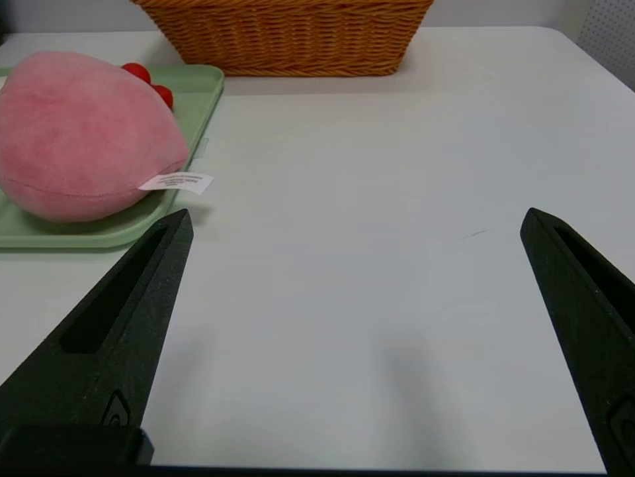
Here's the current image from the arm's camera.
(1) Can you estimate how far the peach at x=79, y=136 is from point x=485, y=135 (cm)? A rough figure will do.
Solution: 30 cm.
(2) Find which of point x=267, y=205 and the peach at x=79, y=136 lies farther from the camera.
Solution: Point x=267, y=205.
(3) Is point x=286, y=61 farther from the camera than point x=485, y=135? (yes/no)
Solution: Yes.
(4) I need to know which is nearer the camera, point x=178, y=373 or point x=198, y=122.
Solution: Point x=178, y=373.
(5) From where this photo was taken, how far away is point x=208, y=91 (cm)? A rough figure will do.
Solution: 43 cm.
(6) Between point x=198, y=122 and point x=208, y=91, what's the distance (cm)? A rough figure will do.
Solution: 7 cm.
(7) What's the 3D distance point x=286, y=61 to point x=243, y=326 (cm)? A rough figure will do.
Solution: 32 cm.
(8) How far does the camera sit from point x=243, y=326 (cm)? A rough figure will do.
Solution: 21 cm.
